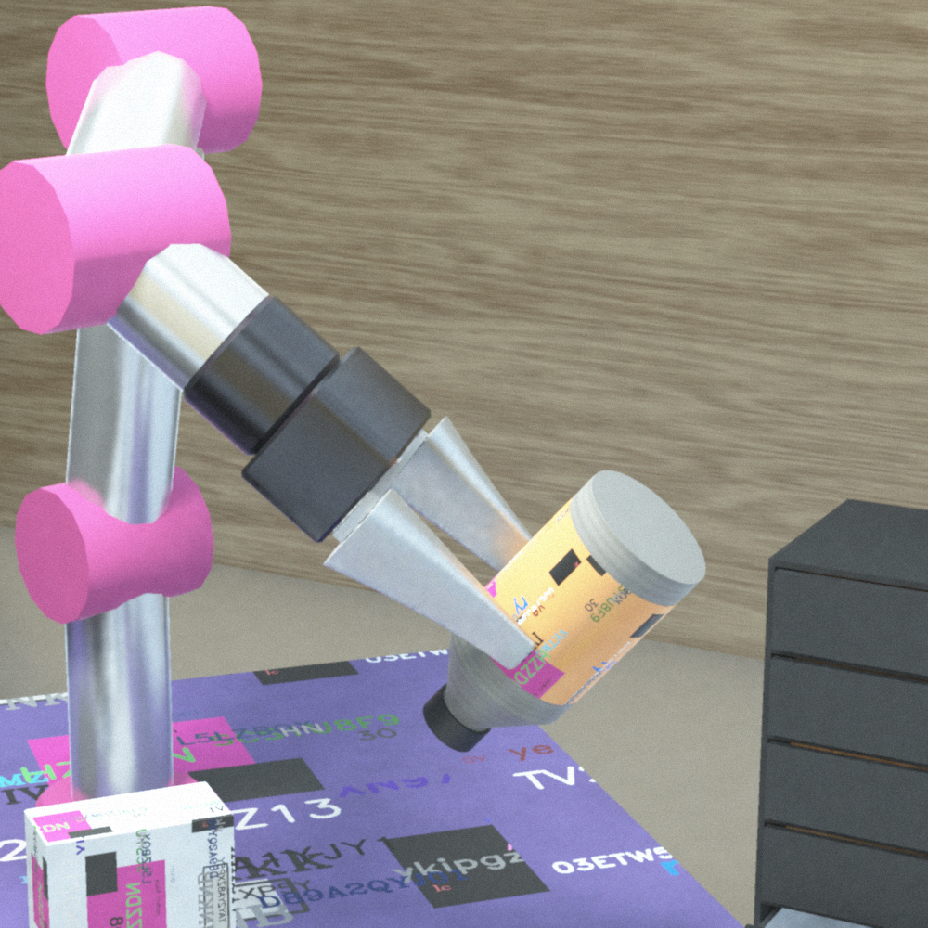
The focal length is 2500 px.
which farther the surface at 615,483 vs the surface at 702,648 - The surface at 702,648.
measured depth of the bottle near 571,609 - 1.1 m.
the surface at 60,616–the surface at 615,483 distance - 0.4 m.
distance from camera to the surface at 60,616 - 1.4 m.
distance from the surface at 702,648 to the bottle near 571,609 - 3.3 m.
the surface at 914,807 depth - 3.0 m.
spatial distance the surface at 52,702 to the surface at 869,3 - 2.6 m.
